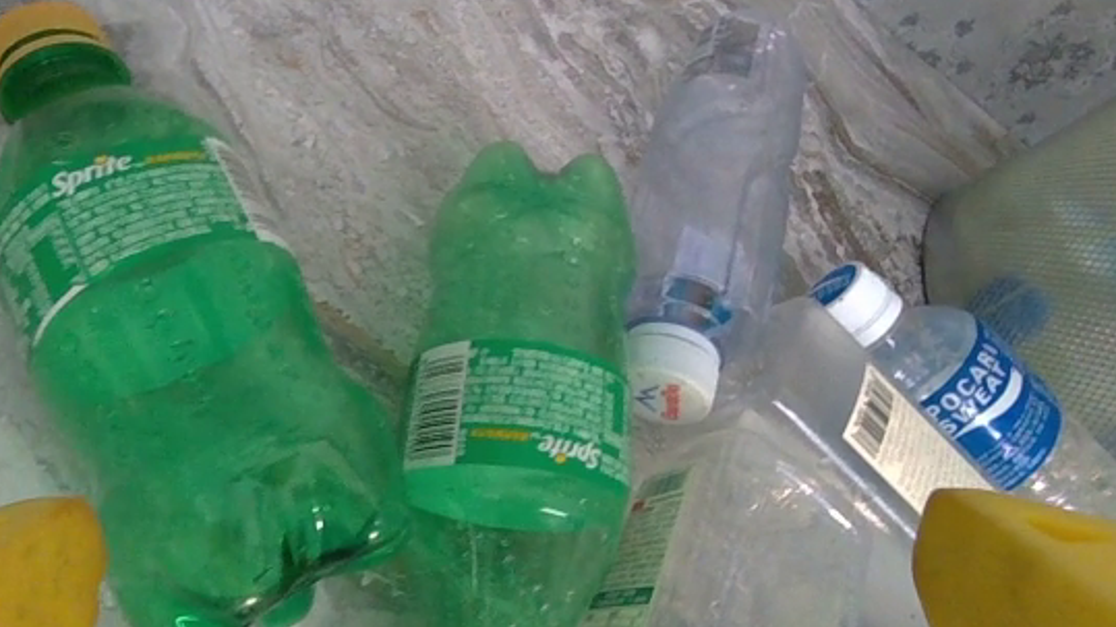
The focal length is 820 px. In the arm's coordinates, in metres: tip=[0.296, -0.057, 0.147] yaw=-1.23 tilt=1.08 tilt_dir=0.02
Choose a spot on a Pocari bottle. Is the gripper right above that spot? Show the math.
Pocari bottle: pixel (711, 201)
Going straight down, the gripper lands at: (302, 605)
Offset right in the image ≈ 0.124 m
Offset up in the image ≈ 0.132 m
Image right, in the arm's axes = (cos(yaw), sin(yaw)) = (cos(-1.23), sin(-1.23)) = (0.334, -0.942)
Image up, in the arm's axes = (-sin(yaw), cos(yaw)) = (0.942, 0.334)
Move = offset right * image right + offset up * image up = 0.124 * (0.334, -0.942) + 0.132 * (0.942, 0.334) = (0.166, -0.073) m
Goal = tip + move = (0.296, -0.057) + (0.166, -0.073) = (0.462, -0.130) m
Distance to move = sqrt(0.166^2 + (-0.073)^2) = 0.181 m
Lined up (within 0.02 m)? 0.181 >= 0.02, so no
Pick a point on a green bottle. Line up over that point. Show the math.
Green bottle: pixel (245, 462)
Going straight down, the gripper lands at: (302, 605)
Offset right in the image ≈ -0.015 m
Offset up in the image ≈ 0.023 m
Image right, in the arm's axes = (cos(yaw), sin(yaw)) = (cos(-1.23), sin(-1.23)) = (0.334, -0.942)
Image up, in the arm's axes = (-sin(yaw), cos(yaw)) = (0.942, 0.334)
Move = offset right * image right + offset up * image up = -0.015 * (0.334, -0.942) + 0.023 * (0.942, 0.334) = (0.017, 0.022) m
Goal = tip + move = (0.296, -0.057) + (0.017, 0.022) = (0.313, -0.035) m
Distance to move = sqrt(0.017^2 + 0.022^2) = 0.028 m
Lined up to begin with (within 0.02 m)? 0.028 >= 0.02, so no
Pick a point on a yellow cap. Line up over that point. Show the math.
Yellow cap: pixel (30, 27)
Going straight down, the gripper lands at: (302, 605)
Offset right in the image ≈ -0.079 m
Offset up in the image ≈ 0.130 m
Image right, in the arm's axes = (cos(yaw), sin(yaw)) = (cos(-1.23), sin(-1.23)) = (0.334, -0.942)
Image up, in the arm's axes = (-sin(yaw), cos(yaw)) = (0.942, 0.334)
Move = offset right * image right + offset up * image up = -0.079 * (0.334, -0.942) + 0.130 * (0.942, 0.334) = (0.096, 0.118) m
Goal = tip + move = (0.296, -0.057) + (0.096, 0.118) = (0.392, 0.061) m
Distance to move = sqrt(0.096^2 + 0.118^2) = 0.152 m
Lined up to begin with (within 0.02 m)? 0.152 >= 0.02, so no
